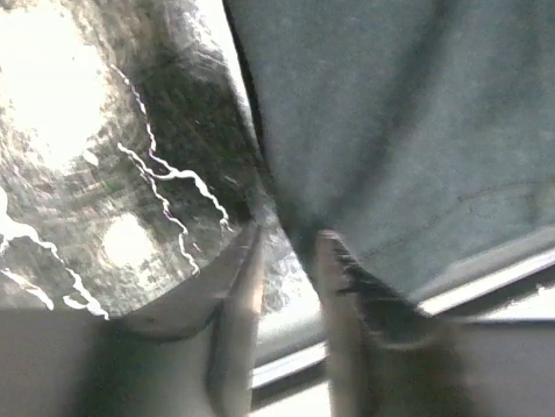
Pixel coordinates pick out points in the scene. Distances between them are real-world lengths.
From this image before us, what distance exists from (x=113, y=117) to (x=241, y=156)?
4.0cm

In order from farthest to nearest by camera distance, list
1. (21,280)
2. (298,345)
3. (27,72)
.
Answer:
(298,345) → (21,280) → (27,72)

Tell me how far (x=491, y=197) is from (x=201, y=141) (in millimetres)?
122

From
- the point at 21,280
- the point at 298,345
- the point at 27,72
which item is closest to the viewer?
the point at 27,72

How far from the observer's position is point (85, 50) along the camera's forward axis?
122mm

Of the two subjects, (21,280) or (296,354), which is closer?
(21,280)

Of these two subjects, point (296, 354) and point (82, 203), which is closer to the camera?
point (82, 203)

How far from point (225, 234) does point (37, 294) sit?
62mm

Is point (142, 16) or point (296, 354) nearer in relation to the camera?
point (142, 16)

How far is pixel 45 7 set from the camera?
0.379 ft

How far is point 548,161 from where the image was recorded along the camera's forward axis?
183mm

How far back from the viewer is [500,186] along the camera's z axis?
0.603 feet

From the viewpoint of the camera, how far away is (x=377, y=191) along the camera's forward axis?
166 mm

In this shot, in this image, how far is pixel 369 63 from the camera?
0.145m

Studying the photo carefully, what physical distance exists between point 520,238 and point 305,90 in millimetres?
124

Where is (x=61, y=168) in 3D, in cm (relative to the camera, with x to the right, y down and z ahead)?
(-6.3, -1.2, 13.4)

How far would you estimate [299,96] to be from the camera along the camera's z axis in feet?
0.466

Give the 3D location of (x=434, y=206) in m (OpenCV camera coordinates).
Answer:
(0.063, -0.001, 0.179)

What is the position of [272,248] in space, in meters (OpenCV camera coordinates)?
(-0.001, 0.014, 0.163)

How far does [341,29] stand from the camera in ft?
0.449

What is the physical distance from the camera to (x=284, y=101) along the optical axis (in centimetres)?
14.1

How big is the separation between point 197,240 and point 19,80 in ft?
0.229
